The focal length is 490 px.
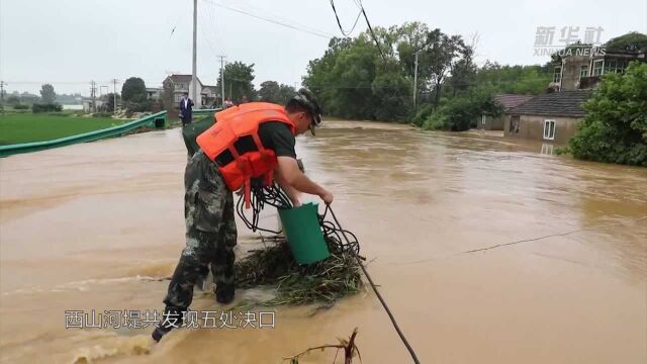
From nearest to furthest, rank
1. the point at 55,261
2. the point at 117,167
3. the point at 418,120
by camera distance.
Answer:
the point at 55,261
the point at 117,167
the point at 418,120

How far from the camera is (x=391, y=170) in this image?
10.9m

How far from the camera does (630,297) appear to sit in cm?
372

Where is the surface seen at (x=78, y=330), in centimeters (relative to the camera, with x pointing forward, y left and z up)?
(303, 150, -91)

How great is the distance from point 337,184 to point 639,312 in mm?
5527

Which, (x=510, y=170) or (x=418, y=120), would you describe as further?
(x=418, y=120)

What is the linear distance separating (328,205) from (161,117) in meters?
21.7

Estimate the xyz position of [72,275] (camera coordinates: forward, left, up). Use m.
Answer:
(3.93, 2.00, -0.74)

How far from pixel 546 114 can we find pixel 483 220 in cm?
2168

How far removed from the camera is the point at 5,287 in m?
3.63

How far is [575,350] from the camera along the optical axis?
9.52 feet

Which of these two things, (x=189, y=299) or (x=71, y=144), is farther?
(x=71, y=144)

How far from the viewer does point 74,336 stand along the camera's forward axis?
9.69 feet

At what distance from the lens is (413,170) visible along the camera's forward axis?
10961 millimetres

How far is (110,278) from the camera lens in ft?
12.7

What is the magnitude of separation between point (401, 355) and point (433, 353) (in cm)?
19

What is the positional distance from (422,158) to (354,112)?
1613 inches

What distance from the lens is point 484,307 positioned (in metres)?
3.45

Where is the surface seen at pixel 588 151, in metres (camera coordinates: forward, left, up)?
(15.27, -8.20, 0.95)

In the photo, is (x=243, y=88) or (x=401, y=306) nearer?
(x=401, y=306)

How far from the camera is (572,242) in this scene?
17.1 feet

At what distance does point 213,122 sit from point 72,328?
1.54m

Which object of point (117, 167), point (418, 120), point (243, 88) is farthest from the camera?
point (243, 88)
